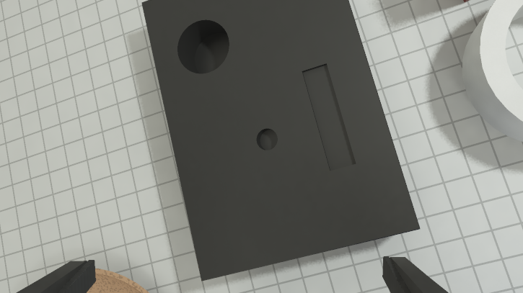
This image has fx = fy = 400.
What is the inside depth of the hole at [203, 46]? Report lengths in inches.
Roughly 1.1 inches.
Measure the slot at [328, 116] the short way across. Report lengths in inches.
Roughly 0.6 inches.
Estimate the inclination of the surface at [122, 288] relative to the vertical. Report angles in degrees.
Roughly 60 degrees.
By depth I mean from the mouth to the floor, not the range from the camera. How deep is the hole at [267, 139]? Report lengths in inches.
Roughly 0.3 inches.
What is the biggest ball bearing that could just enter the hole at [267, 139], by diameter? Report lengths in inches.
Roughly 0.5 inches.
